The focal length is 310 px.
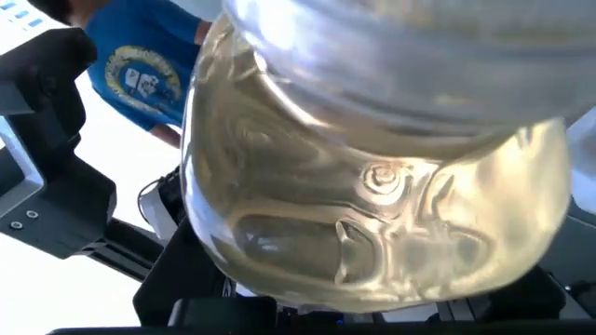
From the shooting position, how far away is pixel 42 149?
0.246 meters

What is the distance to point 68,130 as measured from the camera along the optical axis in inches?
10.08

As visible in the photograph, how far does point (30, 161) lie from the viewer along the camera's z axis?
24.1cm

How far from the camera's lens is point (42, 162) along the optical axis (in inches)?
9.88
